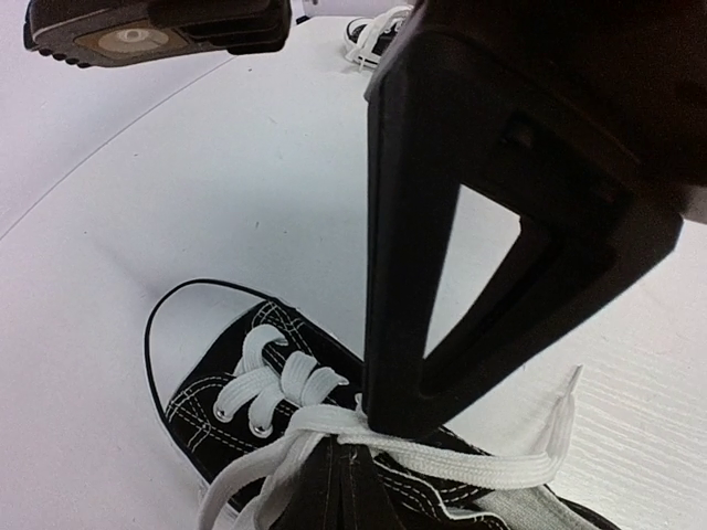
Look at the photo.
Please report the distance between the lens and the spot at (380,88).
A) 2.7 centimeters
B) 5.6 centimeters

B)

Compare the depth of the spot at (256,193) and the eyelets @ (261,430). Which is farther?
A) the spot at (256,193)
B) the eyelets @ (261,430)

A)

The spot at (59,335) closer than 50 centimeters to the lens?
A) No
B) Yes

B)

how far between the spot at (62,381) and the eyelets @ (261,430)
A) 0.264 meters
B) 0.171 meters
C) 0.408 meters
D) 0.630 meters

B)

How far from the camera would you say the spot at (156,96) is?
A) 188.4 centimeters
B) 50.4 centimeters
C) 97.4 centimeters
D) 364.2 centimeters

B)

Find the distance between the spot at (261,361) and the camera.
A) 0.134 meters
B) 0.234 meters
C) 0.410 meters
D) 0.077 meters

A)

